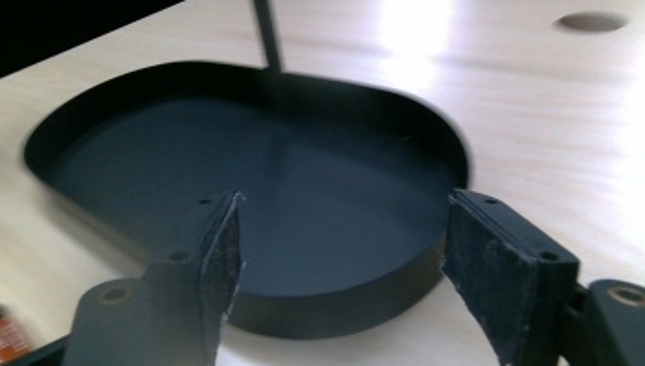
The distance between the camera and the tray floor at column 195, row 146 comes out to 11 inches.
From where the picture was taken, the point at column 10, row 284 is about 8 inches away.
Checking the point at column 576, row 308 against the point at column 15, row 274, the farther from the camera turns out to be the point at column 15, row 274.
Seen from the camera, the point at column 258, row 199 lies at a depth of 9 inches.
